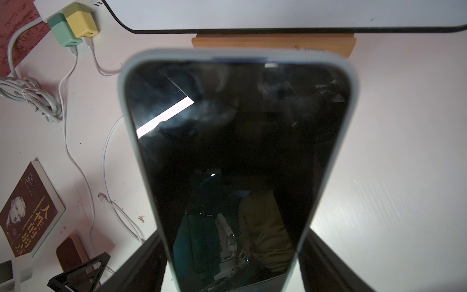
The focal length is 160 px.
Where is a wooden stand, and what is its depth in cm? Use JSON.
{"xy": [336, 43], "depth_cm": 17.2}
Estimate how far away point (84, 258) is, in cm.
35.5
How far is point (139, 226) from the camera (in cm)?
32.1
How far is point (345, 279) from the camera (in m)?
0.061
